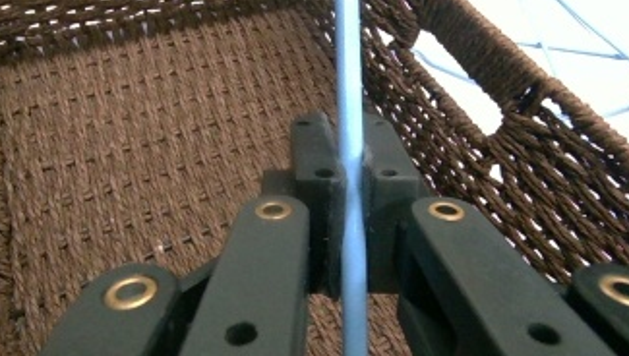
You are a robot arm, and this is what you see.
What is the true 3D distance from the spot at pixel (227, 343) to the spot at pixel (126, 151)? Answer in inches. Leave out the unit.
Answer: 9.3
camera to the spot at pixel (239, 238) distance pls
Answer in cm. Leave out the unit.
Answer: 7.2
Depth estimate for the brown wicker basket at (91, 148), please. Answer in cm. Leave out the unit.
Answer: 25.6
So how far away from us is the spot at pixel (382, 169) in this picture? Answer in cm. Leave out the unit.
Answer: 9.1
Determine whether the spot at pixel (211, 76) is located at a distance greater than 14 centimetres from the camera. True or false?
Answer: True
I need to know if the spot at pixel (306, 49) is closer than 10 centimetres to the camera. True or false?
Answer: False
